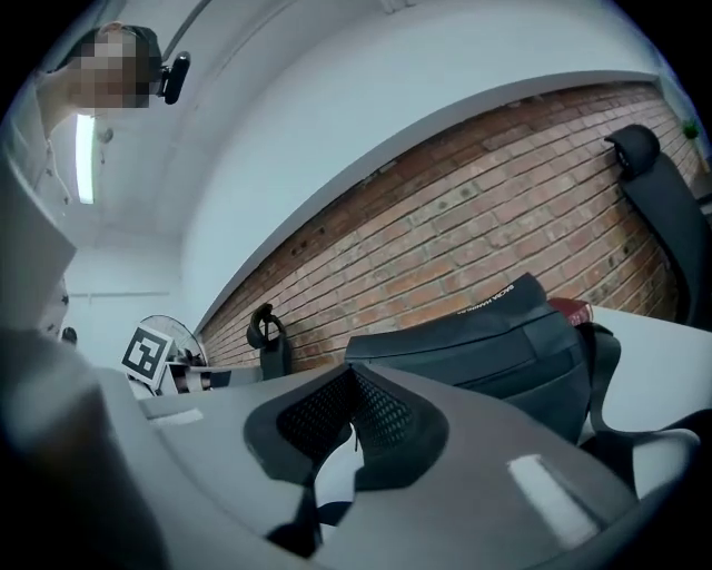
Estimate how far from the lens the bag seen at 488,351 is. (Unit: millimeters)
137
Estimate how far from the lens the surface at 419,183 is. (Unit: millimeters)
500
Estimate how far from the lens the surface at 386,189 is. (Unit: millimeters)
557
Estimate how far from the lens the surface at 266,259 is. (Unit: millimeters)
899
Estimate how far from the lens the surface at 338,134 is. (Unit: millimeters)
485
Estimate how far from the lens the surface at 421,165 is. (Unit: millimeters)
493
